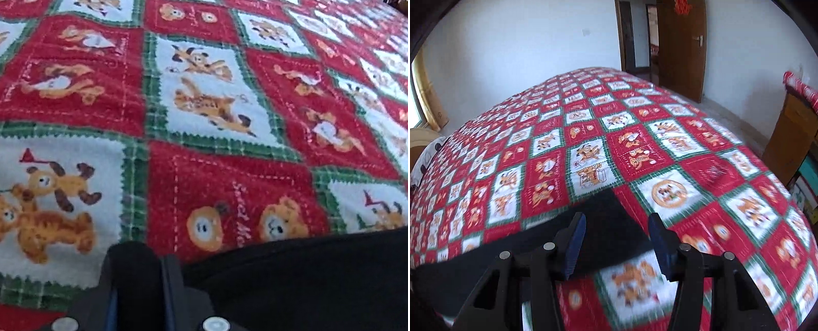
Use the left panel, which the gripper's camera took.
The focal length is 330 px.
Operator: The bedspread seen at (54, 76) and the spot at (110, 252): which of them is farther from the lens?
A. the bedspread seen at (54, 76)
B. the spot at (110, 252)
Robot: A. the bedspread seen at (54, 76)
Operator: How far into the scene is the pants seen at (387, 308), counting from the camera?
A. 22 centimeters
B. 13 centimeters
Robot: B. 13 centimeters
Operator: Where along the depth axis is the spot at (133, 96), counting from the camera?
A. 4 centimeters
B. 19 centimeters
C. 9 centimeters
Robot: B. 19 centimeters
